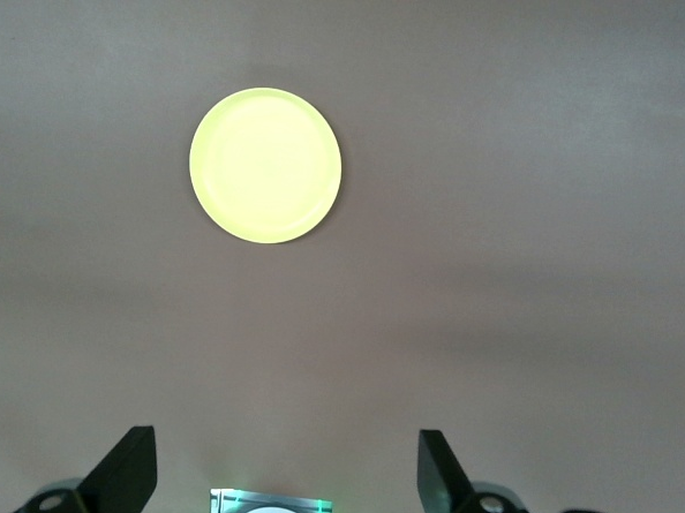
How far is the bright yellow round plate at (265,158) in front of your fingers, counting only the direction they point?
41.2 centimeters
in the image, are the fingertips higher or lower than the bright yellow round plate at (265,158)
lower
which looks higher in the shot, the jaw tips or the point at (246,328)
the point at (246,328)
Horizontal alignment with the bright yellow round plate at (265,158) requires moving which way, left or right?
left
